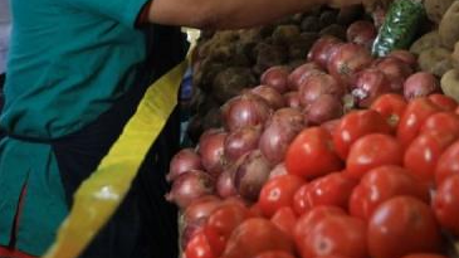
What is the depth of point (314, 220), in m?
1.741
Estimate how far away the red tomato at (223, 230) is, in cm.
197.1
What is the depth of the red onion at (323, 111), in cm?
258.2
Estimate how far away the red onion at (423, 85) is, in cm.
253.7
